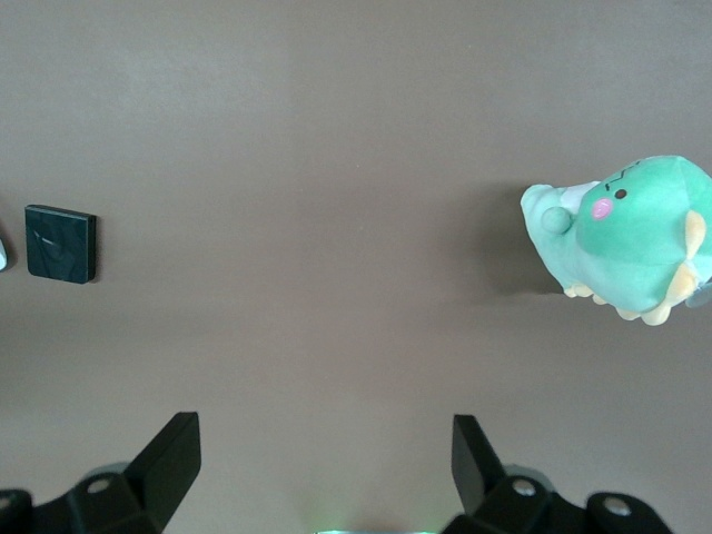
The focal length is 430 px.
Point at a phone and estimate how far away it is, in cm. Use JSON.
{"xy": [61, 244], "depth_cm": 49.9}
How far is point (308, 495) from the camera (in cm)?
61.0
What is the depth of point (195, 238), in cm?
50.8
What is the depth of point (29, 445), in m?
0.600
